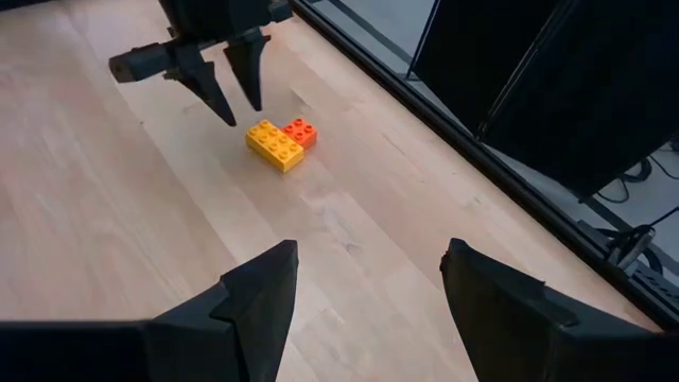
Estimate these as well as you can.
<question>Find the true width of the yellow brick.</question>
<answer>It's about 1.4 inches across.</answer>
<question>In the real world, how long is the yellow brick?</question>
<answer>2.6 inches.</answer>
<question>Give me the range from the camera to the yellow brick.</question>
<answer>I'd say 15.4 inches.</answer>
